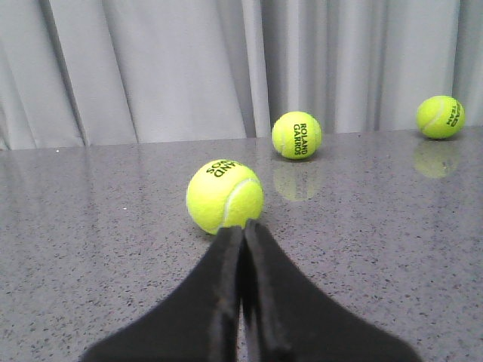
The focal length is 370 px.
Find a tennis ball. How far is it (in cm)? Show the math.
Position in the image: (223, 192)
Edge pixels: (187, 204), (260, 185)
Span in the image = √((260 - 187)² + (204 - 185)²) = 75 px
Physical span ≈ 6.6 cm
Distance from the camera = focal length × physical span / span in the image = 370 × 6.6 / 75 = 32.6 cm
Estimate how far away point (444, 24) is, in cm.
58.3
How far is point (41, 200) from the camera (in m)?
0.447
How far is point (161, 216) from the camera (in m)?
0.382
